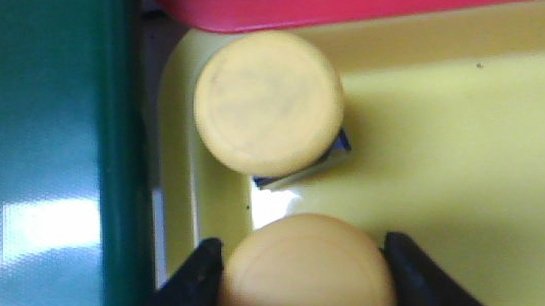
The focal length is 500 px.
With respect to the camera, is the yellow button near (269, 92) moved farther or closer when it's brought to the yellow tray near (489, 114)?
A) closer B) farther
B
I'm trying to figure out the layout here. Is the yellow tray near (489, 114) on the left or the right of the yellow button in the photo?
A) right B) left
A
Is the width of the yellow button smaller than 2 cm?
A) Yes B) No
B
